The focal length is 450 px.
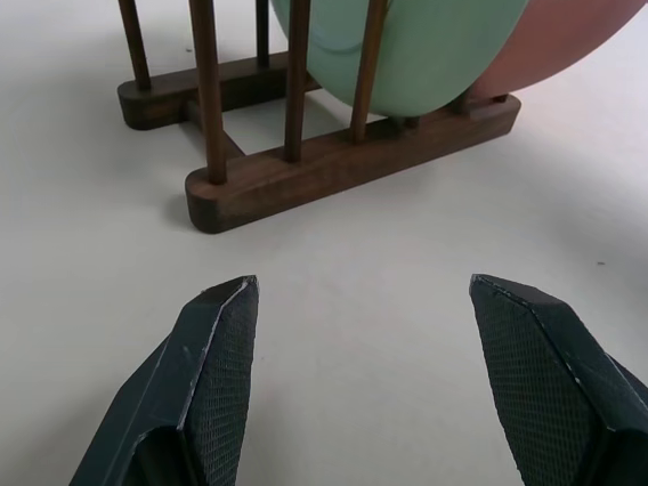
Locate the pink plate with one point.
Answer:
(575, 15)

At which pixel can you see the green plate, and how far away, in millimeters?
(415, 34), 185 millimeters

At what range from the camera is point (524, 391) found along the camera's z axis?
77 mm

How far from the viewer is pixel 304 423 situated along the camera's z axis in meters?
0.143

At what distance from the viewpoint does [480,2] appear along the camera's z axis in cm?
16.6

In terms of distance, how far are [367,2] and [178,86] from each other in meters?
0.120

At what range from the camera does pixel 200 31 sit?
0.164 meters

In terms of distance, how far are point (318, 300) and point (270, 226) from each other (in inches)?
1.94

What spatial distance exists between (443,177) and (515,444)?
197 millimetres

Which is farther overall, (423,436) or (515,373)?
(423,436)

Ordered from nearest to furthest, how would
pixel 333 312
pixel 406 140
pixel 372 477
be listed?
pixel 372 477 < pixel 333 312 < pixel 406 140

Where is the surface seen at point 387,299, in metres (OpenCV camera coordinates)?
(0.026, 0.024, 0.188)

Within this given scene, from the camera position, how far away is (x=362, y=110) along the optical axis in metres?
0.212

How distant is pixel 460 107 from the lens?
26.0cm

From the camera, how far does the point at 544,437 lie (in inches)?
2.78

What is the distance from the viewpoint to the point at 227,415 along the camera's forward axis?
74 millimetres

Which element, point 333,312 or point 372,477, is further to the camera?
point 333,312

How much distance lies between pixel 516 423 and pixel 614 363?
22mm

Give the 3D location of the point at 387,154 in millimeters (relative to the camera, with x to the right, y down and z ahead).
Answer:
(33, -46, 236)
